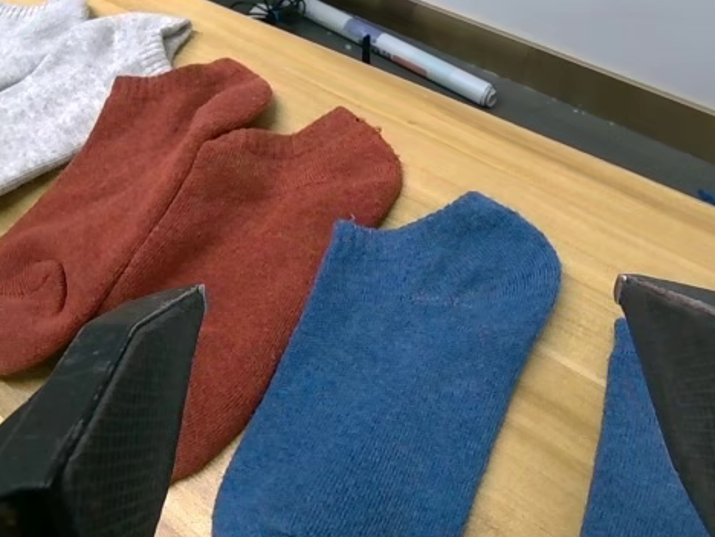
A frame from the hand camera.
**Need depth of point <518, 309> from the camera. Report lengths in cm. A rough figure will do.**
23

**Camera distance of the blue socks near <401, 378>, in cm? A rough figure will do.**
22

